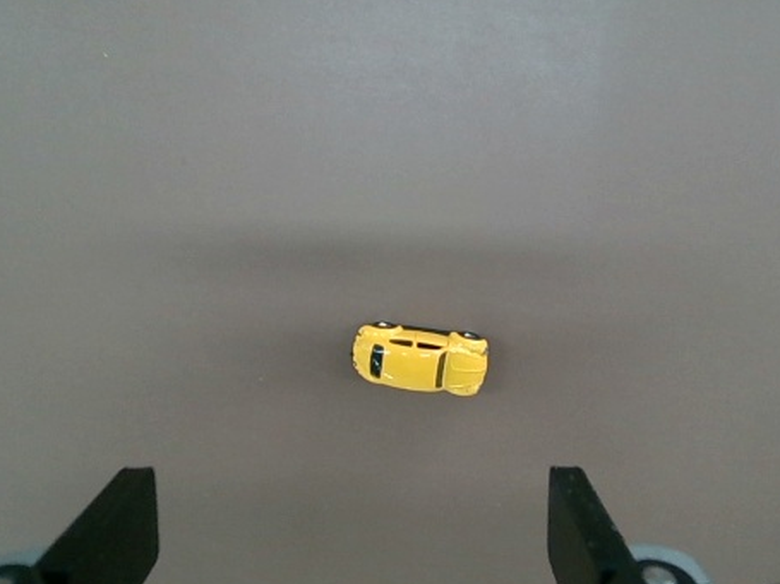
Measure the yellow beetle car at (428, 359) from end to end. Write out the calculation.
True size ≈ 10.4 cm
Opposite edges: (354, 351), (487, 366)
Size in pixels = sqrt((487 - 354)^2 + (366 - 351)^2) = 134 px
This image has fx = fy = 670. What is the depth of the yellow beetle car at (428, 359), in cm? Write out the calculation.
Distance from the camera = focal length * true size / size in pixels = 670 * 10.4 / 134 = 52.0 cm
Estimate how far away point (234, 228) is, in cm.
52.9
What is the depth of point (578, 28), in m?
0.50
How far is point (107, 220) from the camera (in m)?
0.53
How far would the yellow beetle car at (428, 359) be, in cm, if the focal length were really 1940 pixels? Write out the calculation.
Distance from the camera = focal length * true size / size in pixels = 1940 * 10.4 / 134 = 150.6 cm
